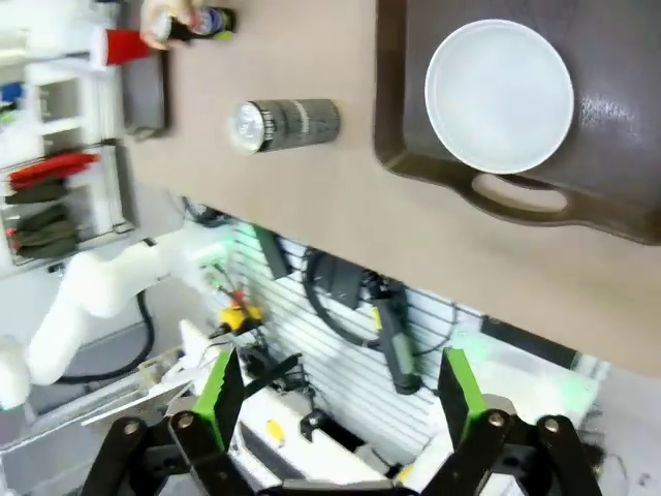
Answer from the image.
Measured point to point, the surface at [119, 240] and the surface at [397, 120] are 428.4cm apart.
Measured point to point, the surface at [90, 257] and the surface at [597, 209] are 87.2cm apart.
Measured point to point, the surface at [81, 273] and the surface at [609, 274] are 88.2cm apart.
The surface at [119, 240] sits 380.1cm from the camera.
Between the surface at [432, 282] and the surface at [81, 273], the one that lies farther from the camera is the surface at [81, 273].
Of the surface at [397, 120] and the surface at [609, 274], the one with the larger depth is the surface at [397, 120].
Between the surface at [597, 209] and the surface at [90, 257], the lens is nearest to the surface at [597, 209].
